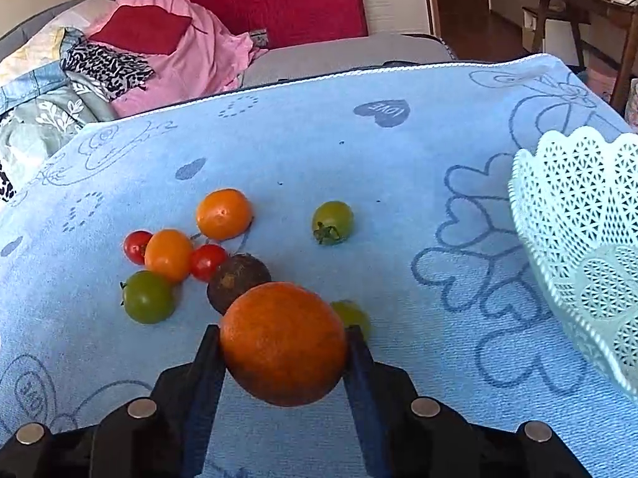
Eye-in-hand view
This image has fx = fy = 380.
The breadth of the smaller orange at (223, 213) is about 4.2 cm.
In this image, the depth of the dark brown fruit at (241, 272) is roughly 22.3 cm.
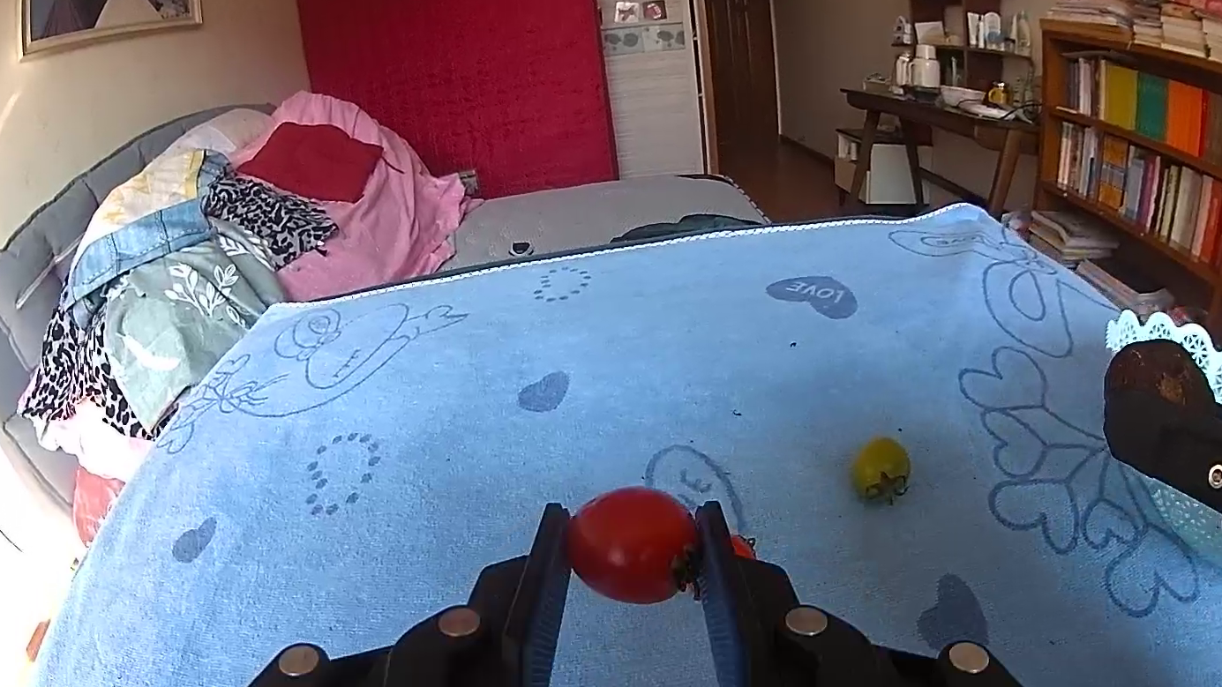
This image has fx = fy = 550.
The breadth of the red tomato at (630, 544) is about 2.6 cm.
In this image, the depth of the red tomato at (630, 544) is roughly 10.6 cm.
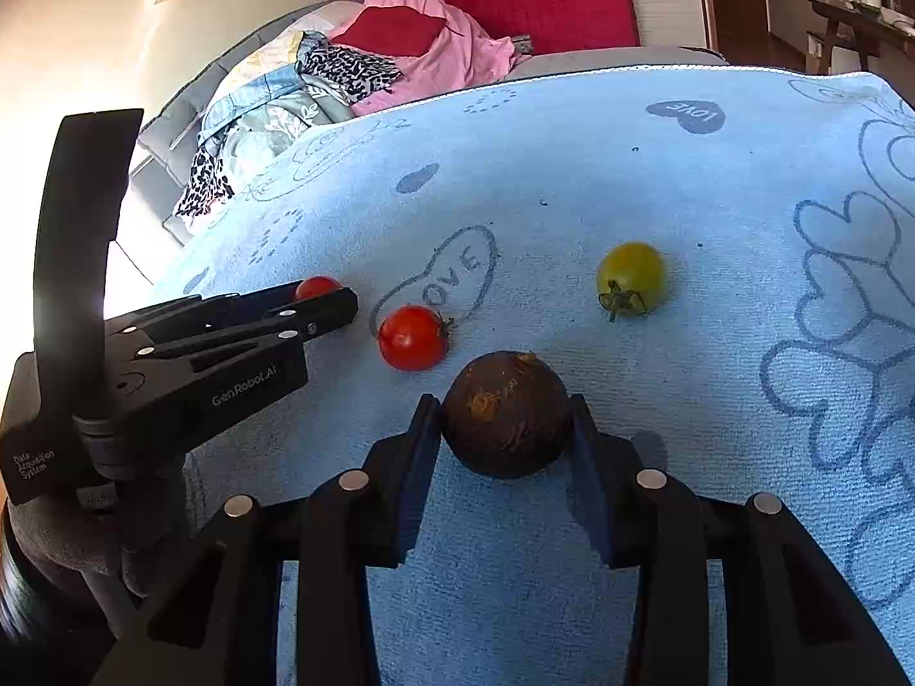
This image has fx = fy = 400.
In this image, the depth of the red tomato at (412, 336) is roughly 14.8 cm.
